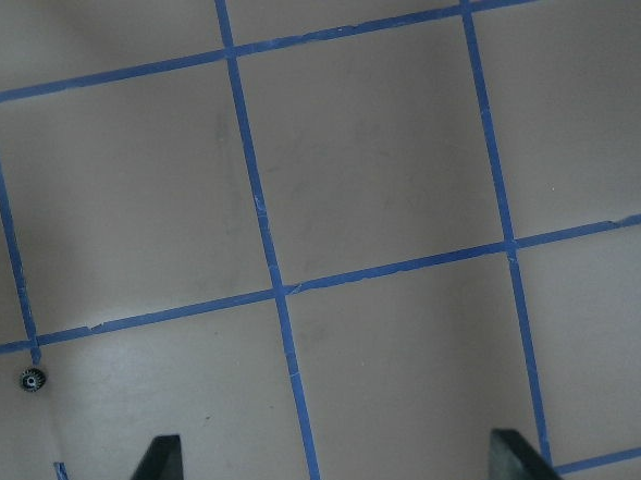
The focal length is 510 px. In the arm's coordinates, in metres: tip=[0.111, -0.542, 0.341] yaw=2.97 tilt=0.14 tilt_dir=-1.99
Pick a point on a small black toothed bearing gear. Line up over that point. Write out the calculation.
Small black toothed bearing gear: at (33, 378)
Going straight down, the gripper lands at: (297, 329)
Error right in the image: about -0.259 m
Error up in the image: about -0.041 m
Image right, in the arm's axes = (cos(yaw), sin(yaw)) = (cos(2.97), sin(2.97)) = (-0.985, 0.171)
Image up, in the arm's axes = (-sin(yaw), cos(yaw)) = (-0.171, -0.985)
Move = error right * image right + error up * image up = -0.259 * (-0.985, 0.171) + (-0.041) * (-0.171, -0.985) = (0.262, -0.004) m
Goal = tip + move = (0.111, -0.542) + (0.262, -0.004) = (0.373, -0.546) m
Distance to move = sqrt(0.262^2 + (-0.004)^2) = 0.262 m
Lined up to begin with (within 0.02 m)? 0.262 >= 0.02, so no
